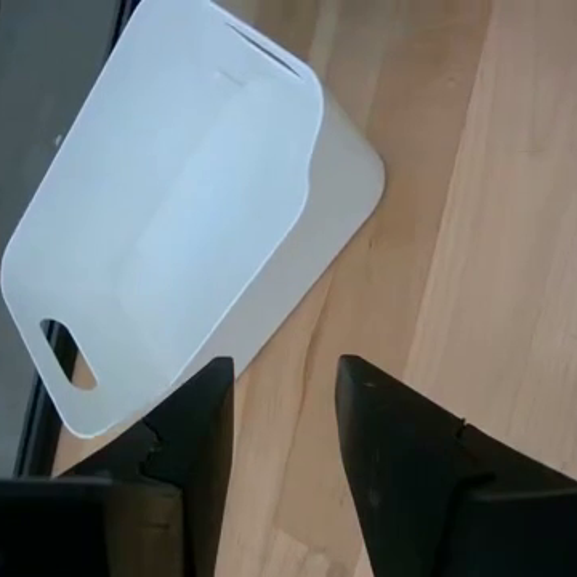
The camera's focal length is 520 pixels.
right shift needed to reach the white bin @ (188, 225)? No.
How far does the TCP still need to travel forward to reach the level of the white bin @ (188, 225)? 23 centimetres.
